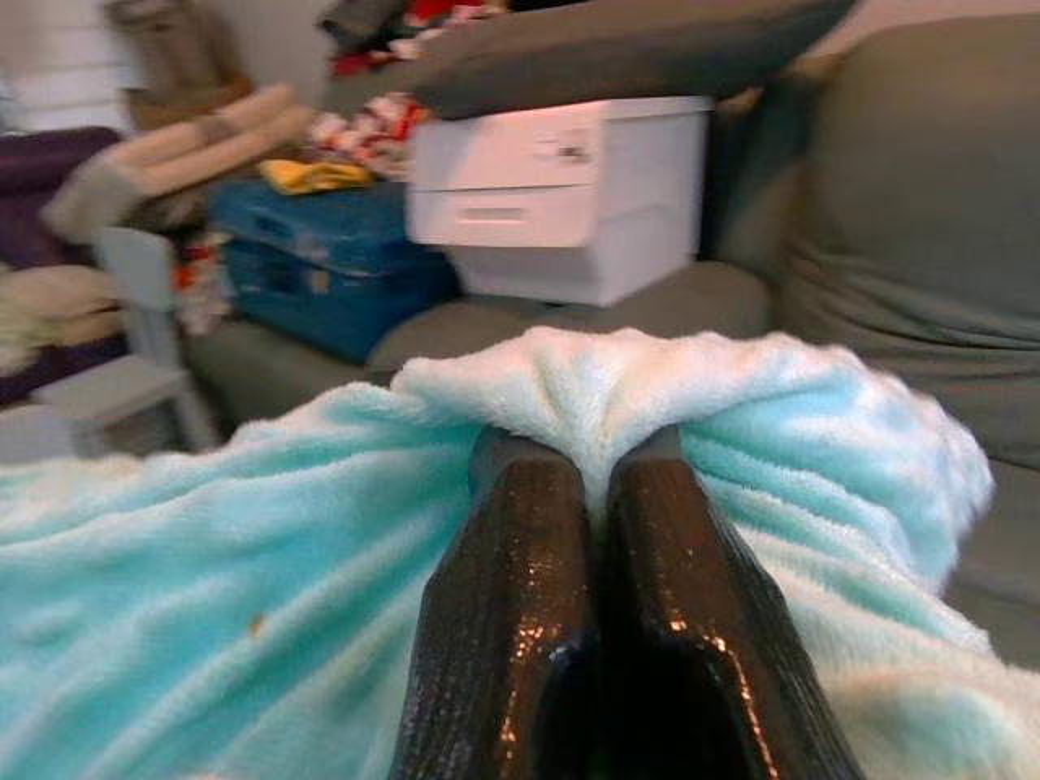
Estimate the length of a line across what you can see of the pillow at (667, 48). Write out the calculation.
True span ≈ 61.4 cm
Opposite edges: (419, 68), (819, 36)
Span in pixels = √((819 − 419)² + (68 − 36)²) = 401 px
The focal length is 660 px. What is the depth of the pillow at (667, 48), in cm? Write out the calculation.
Depth = focal length × true span / span in pixels = 660 × 61.4 / 401 = 101.1 cm
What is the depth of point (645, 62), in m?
1.00
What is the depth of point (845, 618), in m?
0.08
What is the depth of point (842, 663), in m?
0.08
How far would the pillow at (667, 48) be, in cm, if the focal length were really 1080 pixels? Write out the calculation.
Depth = focal length × true span / span in pixels = 1080 × 61.4 / 401 = 165.4 cm
